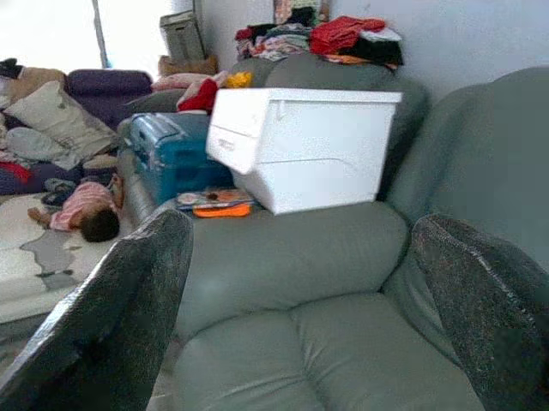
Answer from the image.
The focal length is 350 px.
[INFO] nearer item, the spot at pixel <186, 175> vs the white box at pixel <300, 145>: white box at pixel <300, 145>
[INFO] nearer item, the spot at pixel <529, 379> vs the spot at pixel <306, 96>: spot at pixel <529, 379>
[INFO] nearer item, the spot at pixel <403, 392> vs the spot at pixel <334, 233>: spot at pixel <403, 392>
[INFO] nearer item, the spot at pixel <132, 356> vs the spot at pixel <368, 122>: spot at pixel <132, 356>
